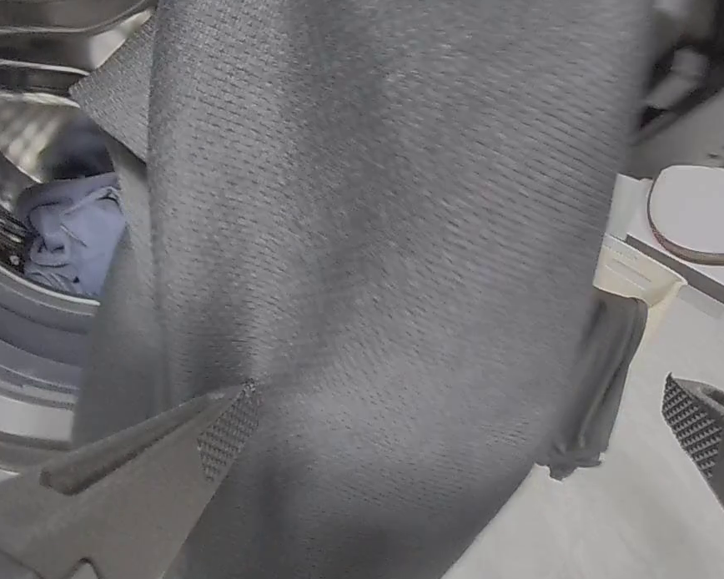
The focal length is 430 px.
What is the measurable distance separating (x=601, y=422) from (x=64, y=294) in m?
0.608

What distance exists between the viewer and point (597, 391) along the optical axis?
1.733 ft

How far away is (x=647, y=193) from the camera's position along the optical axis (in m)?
2.002

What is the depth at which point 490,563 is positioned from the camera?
0.547 metres

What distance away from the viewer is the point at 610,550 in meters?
0.579

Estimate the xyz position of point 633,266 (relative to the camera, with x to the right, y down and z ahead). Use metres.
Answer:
(0.564, -0.024, 0.803)

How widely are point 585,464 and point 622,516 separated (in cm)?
19.7

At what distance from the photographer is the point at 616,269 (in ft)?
2.731

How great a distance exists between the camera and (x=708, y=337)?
1388 millimetres

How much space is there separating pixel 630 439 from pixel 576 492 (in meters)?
0.250

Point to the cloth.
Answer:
(385, 200)

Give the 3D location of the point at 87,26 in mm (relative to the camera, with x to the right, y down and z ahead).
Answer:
(-284, -232, 345)

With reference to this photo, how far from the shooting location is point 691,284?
1.918 metres

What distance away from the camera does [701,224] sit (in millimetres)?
1835
